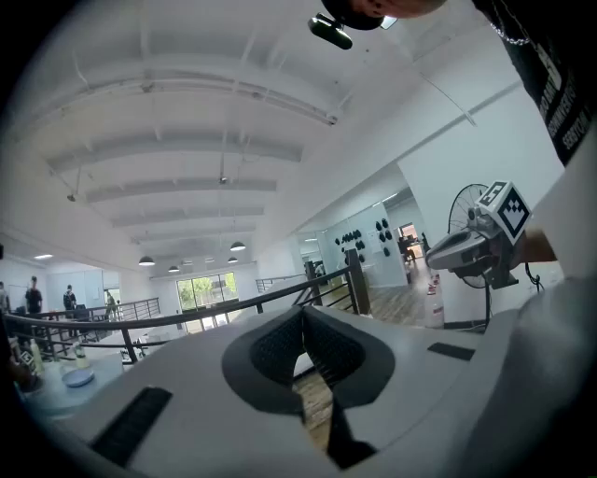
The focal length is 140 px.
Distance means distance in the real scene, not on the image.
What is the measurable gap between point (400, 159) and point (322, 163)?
147.7cm

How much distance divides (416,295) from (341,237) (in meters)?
2.967

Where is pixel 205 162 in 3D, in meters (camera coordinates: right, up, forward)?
(-2.119, 1.687, 2.580)

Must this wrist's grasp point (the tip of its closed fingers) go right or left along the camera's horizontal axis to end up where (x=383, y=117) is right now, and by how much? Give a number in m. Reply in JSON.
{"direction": "right", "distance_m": 1.112}

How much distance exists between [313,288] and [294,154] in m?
3.216

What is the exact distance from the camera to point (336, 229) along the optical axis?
5037 millimetres

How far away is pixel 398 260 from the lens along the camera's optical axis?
3.286 metres

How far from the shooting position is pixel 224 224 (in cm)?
539.7

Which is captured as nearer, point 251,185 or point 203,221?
point 251,185

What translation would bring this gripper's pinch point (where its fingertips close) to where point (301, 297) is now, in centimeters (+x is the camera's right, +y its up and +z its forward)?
(2.0, -133.5, 304.8)

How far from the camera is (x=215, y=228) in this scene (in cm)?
542.2

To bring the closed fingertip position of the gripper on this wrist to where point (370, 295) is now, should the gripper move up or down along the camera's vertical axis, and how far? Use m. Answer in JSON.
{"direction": "down", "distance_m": 1.454}

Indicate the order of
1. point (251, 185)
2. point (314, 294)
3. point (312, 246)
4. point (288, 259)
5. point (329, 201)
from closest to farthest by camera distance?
point (329, 201)
point (314, 294)
point (251, 185)
point (288, 259)
point (312, 246)

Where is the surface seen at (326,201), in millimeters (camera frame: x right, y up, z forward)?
(490, 715, 2637)

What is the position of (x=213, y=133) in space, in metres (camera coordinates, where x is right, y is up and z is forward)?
(-1.574, 1.882, 1.953)

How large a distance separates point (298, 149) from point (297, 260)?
126.83 inches

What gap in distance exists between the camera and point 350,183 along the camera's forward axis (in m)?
2.111

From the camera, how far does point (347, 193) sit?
226.8cm

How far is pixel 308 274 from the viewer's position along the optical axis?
3.431 metres

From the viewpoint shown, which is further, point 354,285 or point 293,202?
point 293,202

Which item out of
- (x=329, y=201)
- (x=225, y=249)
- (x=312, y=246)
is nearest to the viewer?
(x=329, y=201)

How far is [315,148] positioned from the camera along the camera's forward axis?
103.67 inches

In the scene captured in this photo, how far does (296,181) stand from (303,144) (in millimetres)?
907

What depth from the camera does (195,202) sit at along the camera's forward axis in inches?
144.65

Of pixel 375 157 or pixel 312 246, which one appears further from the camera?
pixel 312 246

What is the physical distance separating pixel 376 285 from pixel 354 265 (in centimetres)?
241.6

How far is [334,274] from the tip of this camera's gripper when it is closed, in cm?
202.2
